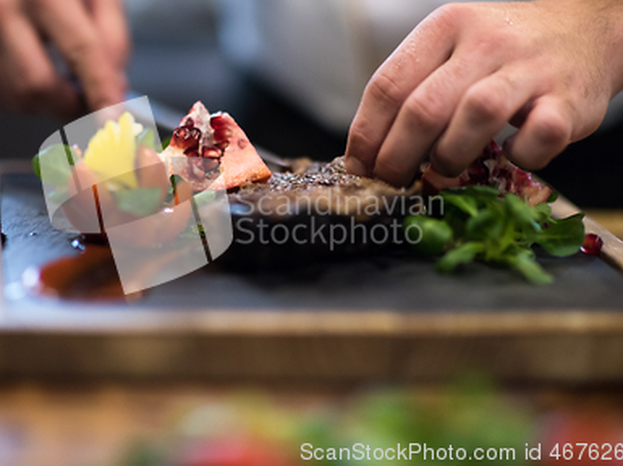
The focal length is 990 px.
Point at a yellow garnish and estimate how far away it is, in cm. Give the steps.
Location: (115, 151)
Endpoints: (109, 178), (123, 114)
Span in pixels = √((123 − 109)² + (178 − 114)²) = 66 px
Actual span ≈ 3.2 cm
Depth = focal length × actual span ÷ span in pixels = 990 × 3.2 ÷ 66 = 48.0 cm
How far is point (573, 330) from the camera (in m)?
0.407
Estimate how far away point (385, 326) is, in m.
0.406
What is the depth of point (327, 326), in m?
0.405
